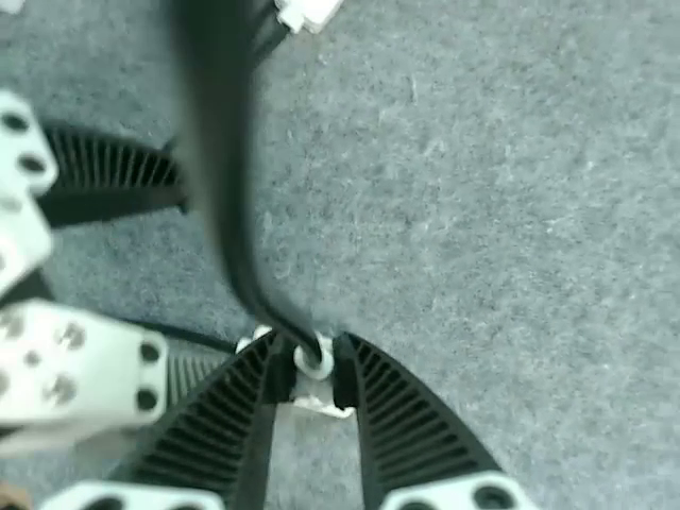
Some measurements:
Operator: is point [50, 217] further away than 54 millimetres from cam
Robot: Yes.
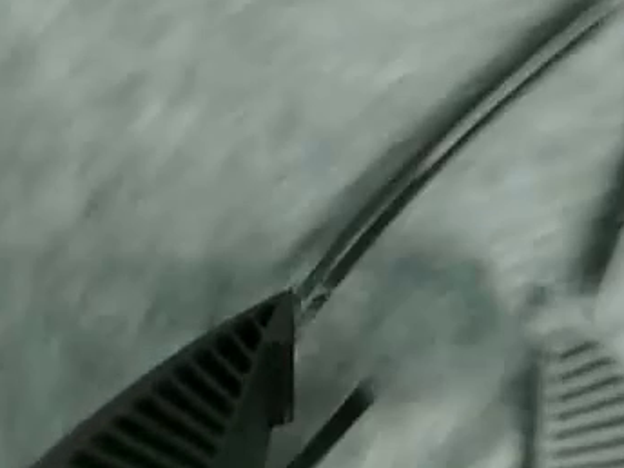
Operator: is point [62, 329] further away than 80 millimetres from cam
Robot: Yes.
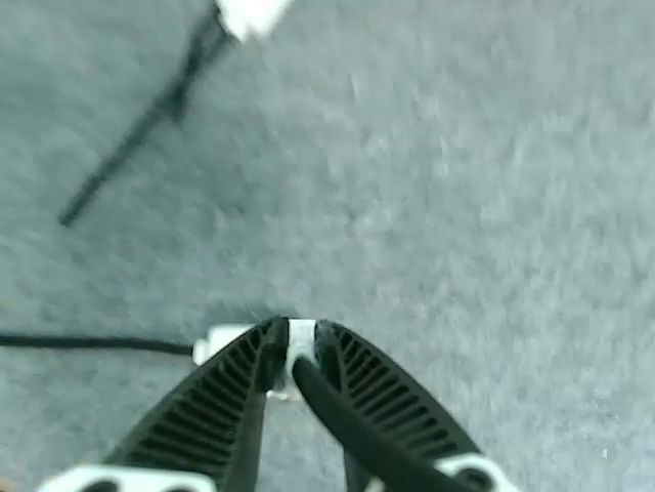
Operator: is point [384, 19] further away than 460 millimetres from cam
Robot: No.
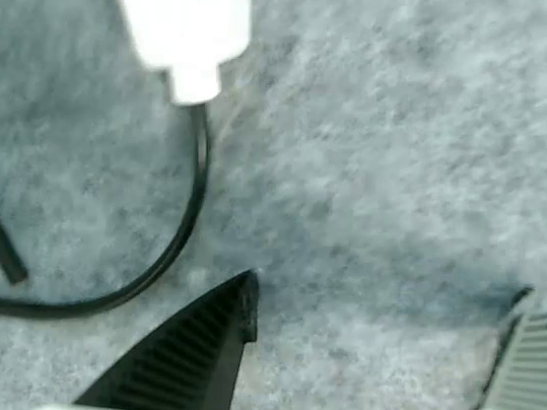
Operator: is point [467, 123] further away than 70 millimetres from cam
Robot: Yes.
